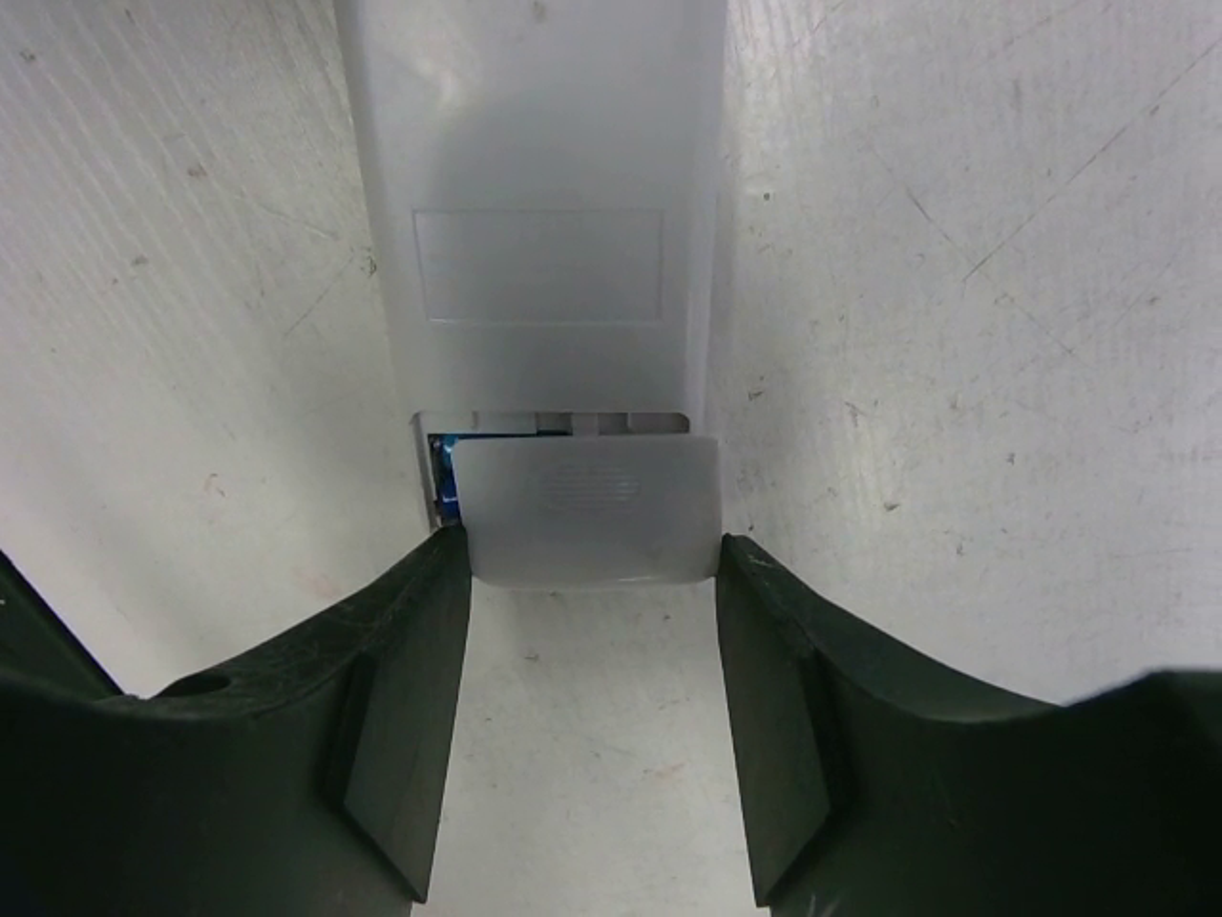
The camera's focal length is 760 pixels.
From end to end, how long is the battery cover? Answer: 48 millimeters
Which one is more in the foreground, the remote control or the batteries? Answer: the remote control
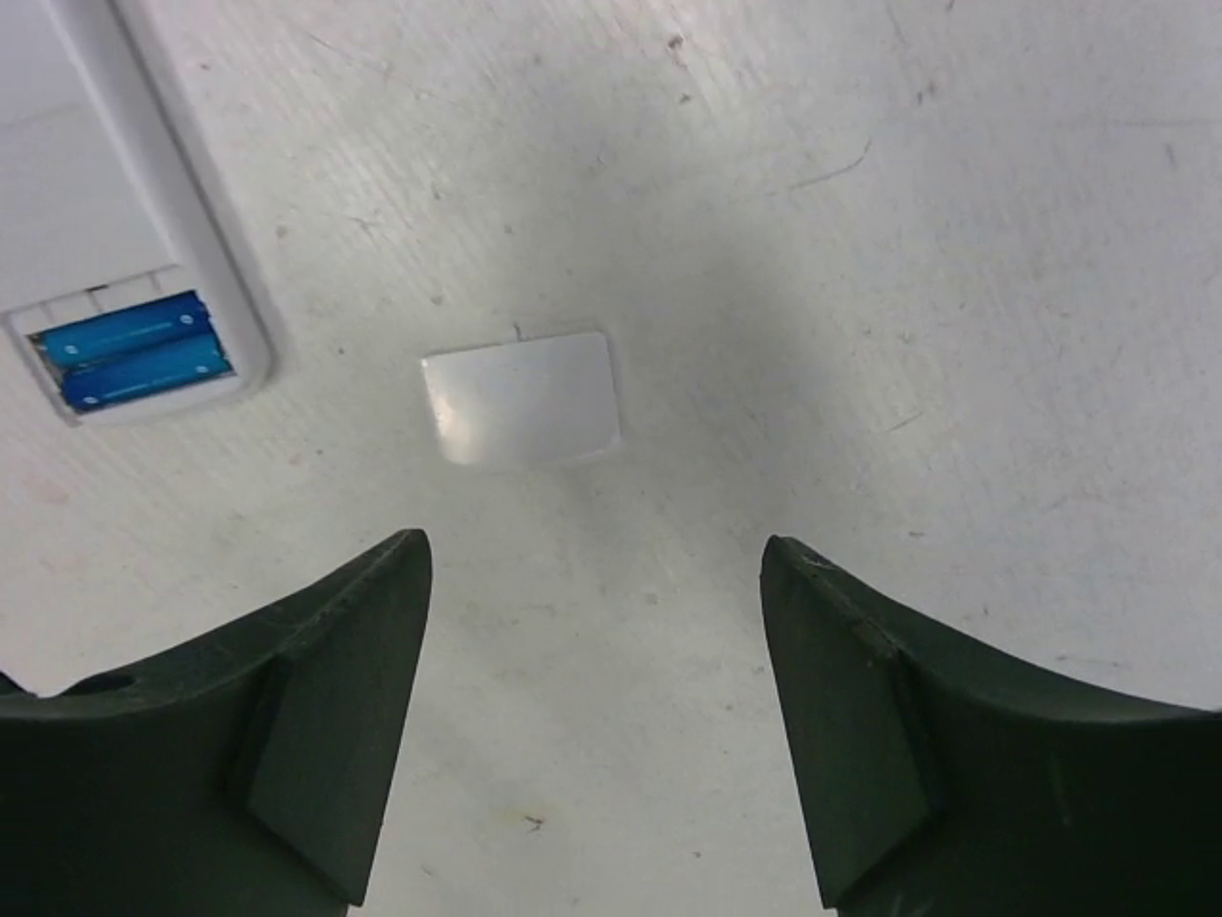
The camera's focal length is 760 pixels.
From end to end, how long is the small white panel? Answer: 49 millimeters
